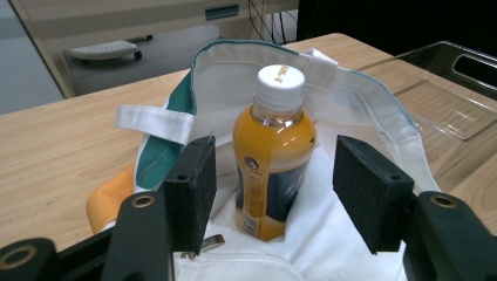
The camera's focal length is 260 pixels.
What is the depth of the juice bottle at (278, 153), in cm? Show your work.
Physical size ≈ 5.3 cm
Opposite edges: (232, 137), (305, 163)
Size in the image = √((305 − 232)² + (163 − 137)²) = 77 px
Distance = focal length × physical size / size in the image = 260 × 5.3 / 77 = 17.9 cm
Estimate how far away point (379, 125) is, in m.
0.25
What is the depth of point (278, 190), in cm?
19.1
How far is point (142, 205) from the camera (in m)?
0.06
